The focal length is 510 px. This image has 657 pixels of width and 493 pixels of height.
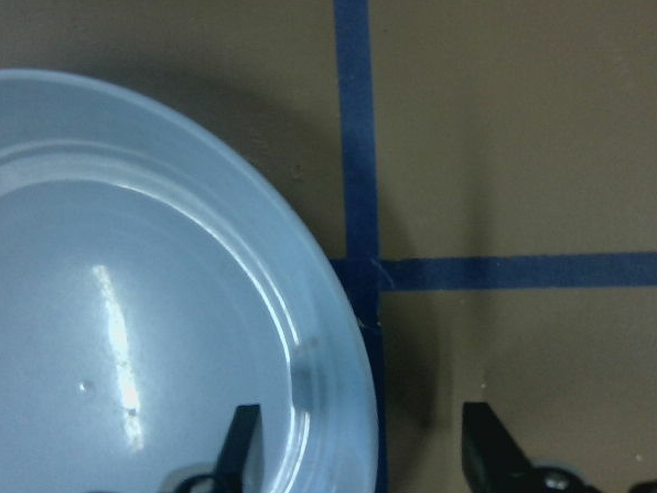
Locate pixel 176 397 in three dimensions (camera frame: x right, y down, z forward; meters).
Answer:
(-0.050, 0.050, 0.168)

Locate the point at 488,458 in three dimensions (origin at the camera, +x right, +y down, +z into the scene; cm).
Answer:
(3.9, 5.2, 12.7)

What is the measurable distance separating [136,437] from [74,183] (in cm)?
8.6

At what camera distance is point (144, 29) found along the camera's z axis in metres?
0.155

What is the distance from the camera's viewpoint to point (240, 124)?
15.5 centimetres

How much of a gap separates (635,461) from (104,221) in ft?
0.585

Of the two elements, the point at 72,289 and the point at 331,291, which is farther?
the point at 72,289

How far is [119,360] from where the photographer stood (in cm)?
16.9

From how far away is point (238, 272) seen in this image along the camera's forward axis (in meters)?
0.156

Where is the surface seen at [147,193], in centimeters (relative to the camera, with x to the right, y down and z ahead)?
(-5.6, -1.6, 15.7)

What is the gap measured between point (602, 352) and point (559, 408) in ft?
0.069

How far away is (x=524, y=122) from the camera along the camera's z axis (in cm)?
14.4

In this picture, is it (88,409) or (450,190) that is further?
(88,409)

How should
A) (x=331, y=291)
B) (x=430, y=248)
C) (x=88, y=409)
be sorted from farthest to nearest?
(x=88, y=409) > (x=430, y=248) > (x=331, y=291)

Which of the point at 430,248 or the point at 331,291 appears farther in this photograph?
the point at 430,248

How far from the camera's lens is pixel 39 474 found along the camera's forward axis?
0.590 feet

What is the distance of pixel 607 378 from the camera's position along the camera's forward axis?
151 mm

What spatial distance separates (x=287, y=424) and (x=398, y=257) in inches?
2.46

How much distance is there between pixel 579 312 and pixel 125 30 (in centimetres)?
16.0

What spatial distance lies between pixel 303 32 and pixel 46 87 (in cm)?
7.3

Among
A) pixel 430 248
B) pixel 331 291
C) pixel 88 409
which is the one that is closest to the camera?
pixel 331 291

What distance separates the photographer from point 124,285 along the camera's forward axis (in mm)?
165

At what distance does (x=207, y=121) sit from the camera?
0.514ft
